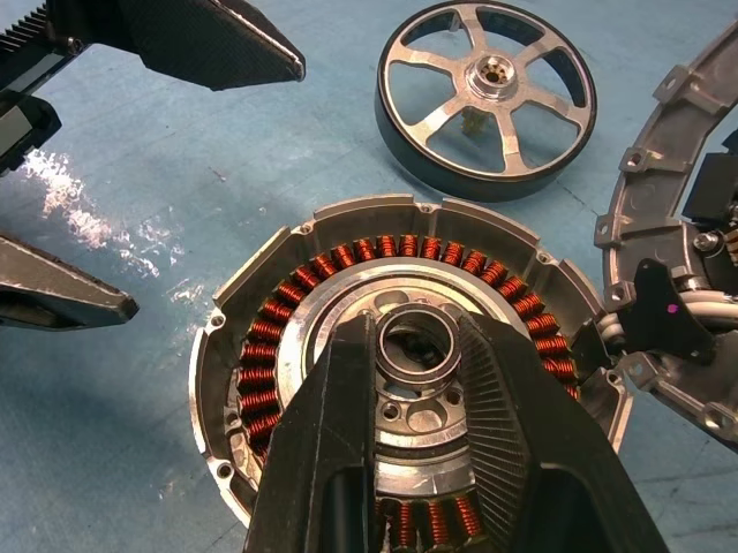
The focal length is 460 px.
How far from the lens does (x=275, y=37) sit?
110 mm

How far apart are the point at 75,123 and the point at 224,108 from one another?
2.58 inches

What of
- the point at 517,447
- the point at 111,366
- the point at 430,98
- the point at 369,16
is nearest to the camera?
the point at 517,447

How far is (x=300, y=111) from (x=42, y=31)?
0.103m

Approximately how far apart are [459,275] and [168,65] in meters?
0.097

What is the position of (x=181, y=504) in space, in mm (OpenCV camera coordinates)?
(-45, 56, 112)

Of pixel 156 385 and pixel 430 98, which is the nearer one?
pixel 156 385

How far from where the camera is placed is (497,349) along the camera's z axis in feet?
0.257

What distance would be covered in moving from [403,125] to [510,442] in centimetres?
12.4

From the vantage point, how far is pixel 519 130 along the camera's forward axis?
0.634 feet

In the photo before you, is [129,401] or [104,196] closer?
[129,401]

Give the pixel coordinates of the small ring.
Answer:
(414, 343)

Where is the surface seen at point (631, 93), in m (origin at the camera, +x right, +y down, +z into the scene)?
(0.122, -0.084, 0.206)

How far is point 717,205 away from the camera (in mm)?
90

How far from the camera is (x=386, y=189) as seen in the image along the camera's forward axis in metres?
0.175

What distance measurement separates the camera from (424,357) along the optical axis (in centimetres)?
10.7

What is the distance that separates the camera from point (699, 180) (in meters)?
0.094

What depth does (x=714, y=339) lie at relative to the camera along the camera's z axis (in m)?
0.081
